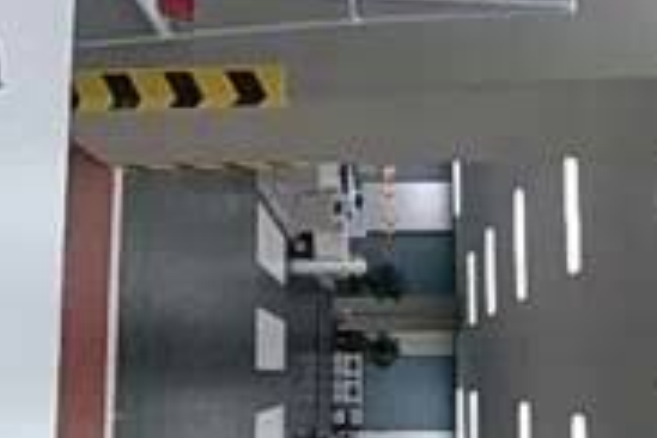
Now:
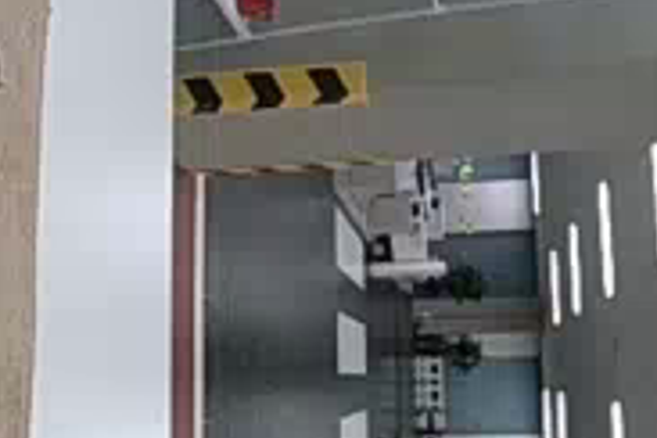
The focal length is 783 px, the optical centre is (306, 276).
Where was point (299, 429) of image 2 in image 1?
[213, 424]
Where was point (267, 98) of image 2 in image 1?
[186, 97]
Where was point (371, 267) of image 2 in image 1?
[293, 263]
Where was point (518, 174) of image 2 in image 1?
[441, 175]
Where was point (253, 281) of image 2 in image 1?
[170, 276]
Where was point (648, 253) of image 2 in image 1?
[557, 259]
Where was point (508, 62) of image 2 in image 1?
[421, 75]
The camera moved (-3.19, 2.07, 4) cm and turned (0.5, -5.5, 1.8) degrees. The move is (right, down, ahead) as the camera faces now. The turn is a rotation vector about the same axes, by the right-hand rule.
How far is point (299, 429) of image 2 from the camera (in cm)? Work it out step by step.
In image 1: (213, 424)
Lens distortion: small
Corrected for the turn = (213, 424) rotated by (-0.5, 5.5, -1.8) degrees = (293, 432)
Shift in x = 293 - 299 = -6 px, too small to triangulate
Depth by eye ≈ 505.5 cm
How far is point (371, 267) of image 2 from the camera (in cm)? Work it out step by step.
In image 1: (293, 263)
Lens distortion: small
Corrected for the turn = (293, 263) rotated by (-0.5, 5.5, -1.8) degrees = (368, 269)
Shift in x = 368 - 371 = -3 px, too small to triangulate
Depth by eye ≈ 899.2 cm
